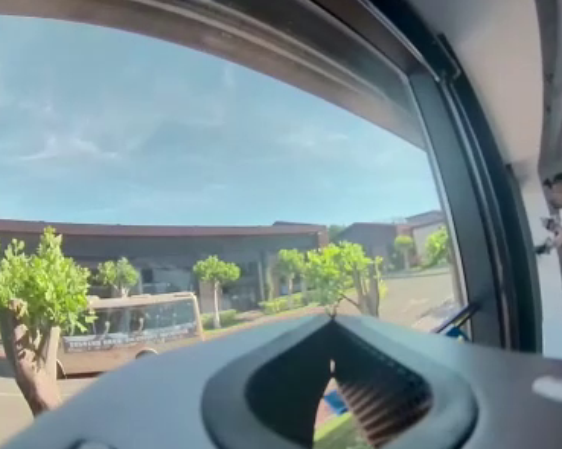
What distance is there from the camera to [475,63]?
1.301ft

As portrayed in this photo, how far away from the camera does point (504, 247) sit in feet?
0.983

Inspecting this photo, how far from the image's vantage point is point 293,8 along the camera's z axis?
0.247 metres

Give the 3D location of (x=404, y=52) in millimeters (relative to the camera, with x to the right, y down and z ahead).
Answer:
(216, -320, 317)

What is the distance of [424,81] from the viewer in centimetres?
37.1

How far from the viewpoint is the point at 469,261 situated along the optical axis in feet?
1.146

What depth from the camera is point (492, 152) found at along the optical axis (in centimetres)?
31.4

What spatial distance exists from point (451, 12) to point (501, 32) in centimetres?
17.1

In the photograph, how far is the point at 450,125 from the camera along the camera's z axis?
0.350 meters

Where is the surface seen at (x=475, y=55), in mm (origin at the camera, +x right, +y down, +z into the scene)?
(493, -447, 373)

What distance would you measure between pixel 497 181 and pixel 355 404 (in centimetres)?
46.0

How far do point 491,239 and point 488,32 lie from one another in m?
0.502

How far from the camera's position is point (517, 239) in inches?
11.40

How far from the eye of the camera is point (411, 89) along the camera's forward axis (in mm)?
404

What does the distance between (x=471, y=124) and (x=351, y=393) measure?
1.656ft

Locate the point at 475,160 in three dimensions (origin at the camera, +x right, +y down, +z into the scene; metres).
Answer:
(0.367, -0.120, 0.330)
